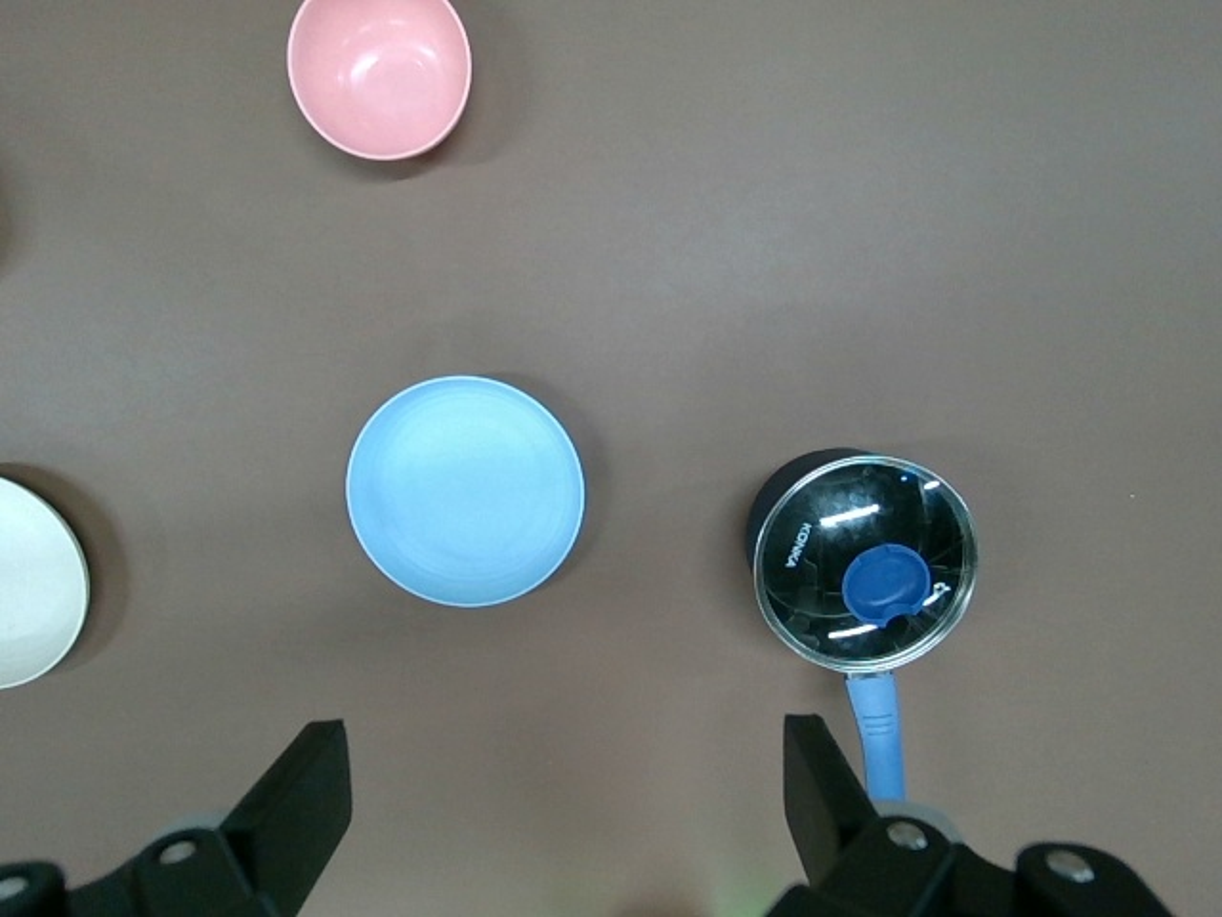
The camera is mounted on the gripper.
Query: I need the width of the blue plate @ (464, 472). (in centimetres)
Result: 19.7 cm
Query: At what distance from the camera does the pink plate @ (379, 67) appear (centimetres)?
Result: 58.6 cm
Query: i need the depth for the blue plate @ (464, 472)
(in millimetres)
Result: 641 mm
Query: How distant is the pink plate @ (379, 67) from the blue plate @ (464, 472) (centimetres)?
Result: 33.4 cm
